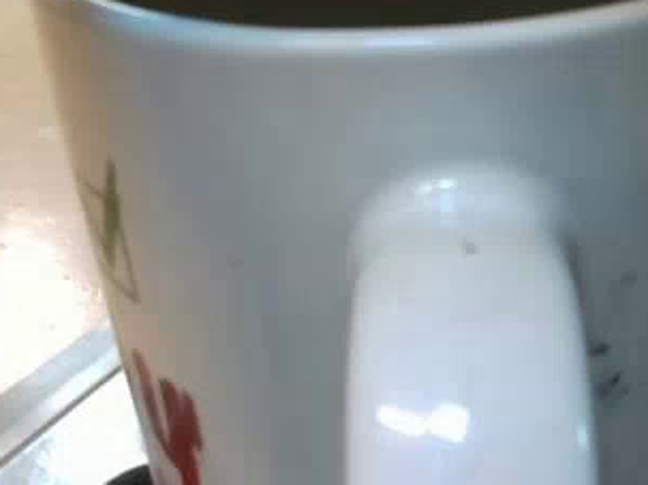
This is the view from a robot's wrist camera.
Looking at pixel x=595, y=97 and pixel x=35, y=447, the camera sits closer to pixel x=595, y=97.
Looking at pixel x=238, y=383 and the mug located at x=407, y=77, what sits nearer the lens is the mug located at x=407, y=77.
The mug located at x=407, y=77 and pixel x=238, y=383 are 3.6 cm apart.
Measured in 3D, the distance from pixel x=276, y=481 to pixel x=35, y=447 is 10.4 cm.
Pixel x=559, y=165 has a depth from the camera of 10.7 cm.
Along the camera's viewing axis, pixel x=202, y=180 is 11.4 cm out.
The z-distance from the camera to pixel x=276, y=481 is 12.8 cm.
